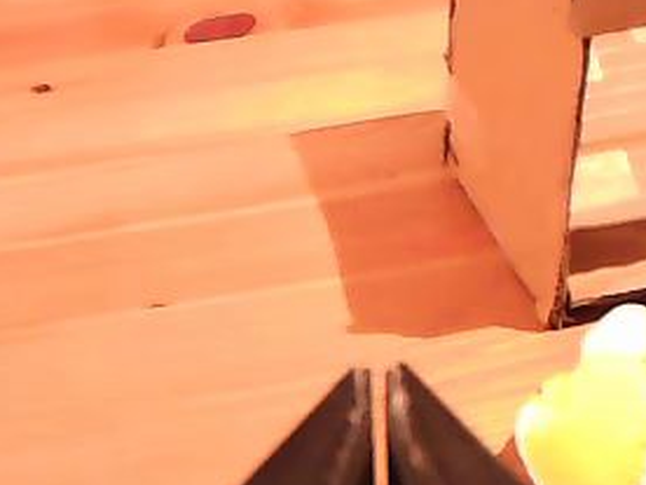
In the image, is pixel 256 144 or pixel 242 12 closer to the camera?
pixel 256 144

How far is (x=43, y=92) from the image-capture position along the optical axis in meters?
0.47

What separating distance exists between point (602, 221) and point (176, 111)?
0.630 ft

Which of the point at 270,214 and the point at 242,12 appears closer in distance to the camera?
the point at 270,214

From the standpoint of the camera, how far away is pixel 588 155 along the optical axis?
35.6 cm

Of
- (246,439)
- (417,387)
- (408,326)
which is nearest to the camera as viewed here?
(417,387)

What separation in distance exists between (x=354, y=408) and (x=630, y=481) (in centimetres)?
15.1

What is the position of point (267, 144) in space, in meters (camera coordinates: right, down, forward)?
(-0.022, -0.040, 0.426)

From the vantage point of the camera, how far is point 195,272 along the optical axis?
1.198 ft

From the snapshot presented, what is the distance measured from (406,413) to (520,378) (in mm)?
211

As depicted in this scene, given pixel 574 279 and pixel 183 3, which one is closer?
pixel 574 279

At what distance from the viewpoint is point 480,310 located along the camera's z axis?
1.127ft

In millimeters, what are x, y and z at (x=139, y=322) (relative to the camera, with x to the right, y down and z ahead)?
(-60, 26, 347)

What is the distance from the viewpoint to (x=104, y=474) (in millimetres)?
300

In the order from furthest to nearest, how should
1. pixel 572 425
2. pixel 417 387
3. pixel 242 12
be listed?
pixel 242 12
pixel 572 425
pixel 417 387

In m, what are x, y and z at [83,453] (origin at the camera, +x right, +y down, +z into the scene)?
(-0.068, 0.059, 0.306)

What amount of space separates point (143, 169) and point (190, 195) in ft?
0.09

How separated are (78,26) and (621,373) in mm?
354

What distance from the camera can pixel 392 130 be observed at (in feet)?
1.41

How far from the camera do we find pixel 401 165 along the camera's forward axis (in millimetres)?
409

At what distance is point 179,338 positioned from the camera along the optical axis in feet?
1.11

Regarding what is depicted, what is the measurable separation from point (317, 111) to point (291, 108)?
1.1 centimetres

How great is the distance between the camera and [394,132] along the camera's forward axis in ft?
1.40
